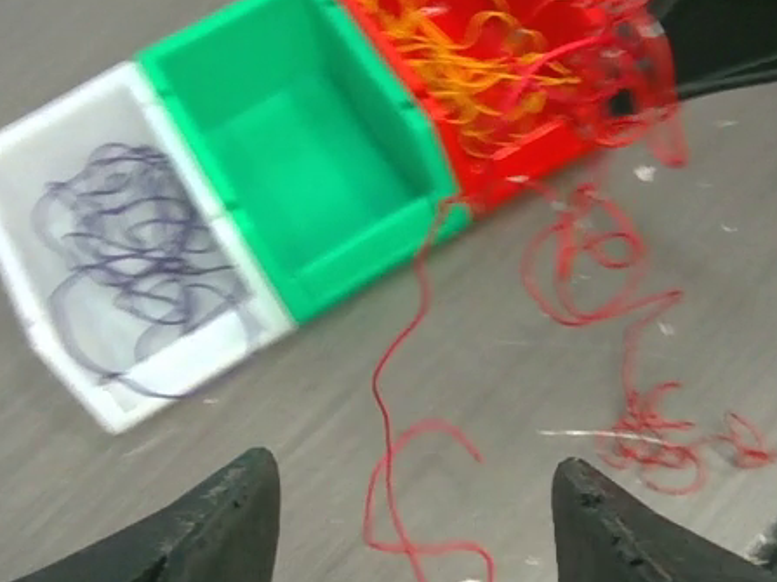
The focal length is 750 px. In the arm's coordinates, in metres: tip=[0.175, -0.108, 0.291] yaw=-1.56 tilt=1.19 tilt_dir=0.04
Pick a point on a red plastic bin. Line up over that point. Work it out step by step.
Red plastic bin: at (560, 145)
Spot straight below the gripper: (464, 567)
Gap right in the image ≈ 0.064 m
Gap up in the image ≈ 0.241 m
Image right, in the arm's axes = (cos(yaw), sin(yaw)) = (cos(-1.56), sin(-1.56)) = (0.011, -1.000)
Image up, in the arm's axes = (-sin(yaw), cos(yaw)) = (1.000, 0.011)
Move = gap right × image right + gap up × image up = 0.064 × (0.011, -1.000) + 0.241 × (1.000, 0.011) = (0.242, -0.061) m
New position = tip + move = (0.175, -0.108) + (0.242, -0.061) = (0.417, -0.169) m
Length of the move = √(0.242² + (-0.061)²) = 0.250 m
Lined up before the move (within 0.02 m)? 0.250 ≥ 0.02, so no
